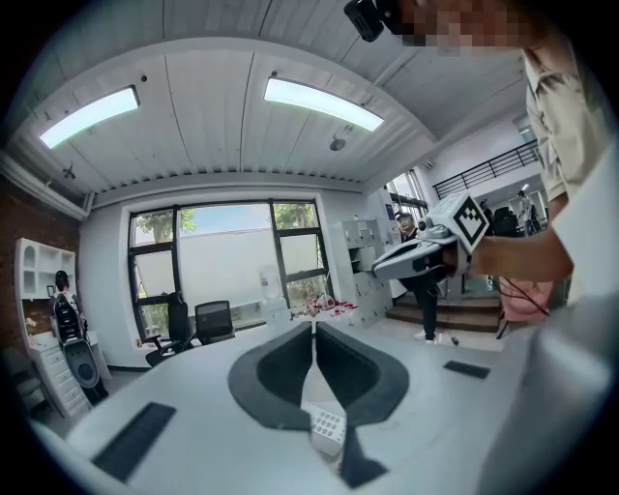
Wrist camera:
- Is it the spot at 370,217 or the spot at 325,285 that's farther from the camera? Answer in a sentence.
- Ranking the spot at 370,217 and the spot at 325,285 by depth, the farther comes out as the spot at 370,217.
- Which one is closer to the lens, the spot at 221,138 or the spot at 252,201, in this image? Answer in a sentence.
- Depth-wise, of the spot at 221,138 and the spot at 252,201, the nearer is the spot at 221,138.
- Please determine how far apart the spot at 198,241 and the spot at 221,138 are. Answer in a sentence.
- The Euclidean distance from the spot at 198,241 to the spot at 221,138 measures 5.4 feet.
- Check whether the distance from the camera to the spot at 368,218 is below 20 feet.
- Yep
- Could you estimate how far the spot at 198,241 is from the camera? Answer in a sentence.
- Seen from the camera, the spot at 198,241 lies at a depth of 6.9 feet.
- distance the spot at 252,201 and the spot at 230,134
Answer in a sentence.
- The 3D distance between the spot at 252,201 and the spot at 230,134 comes to 4.3 feet.
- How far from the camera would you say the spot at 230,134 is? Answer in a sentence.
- Looking through the camera, the spot at 230,134 is about 4.5 feet away.
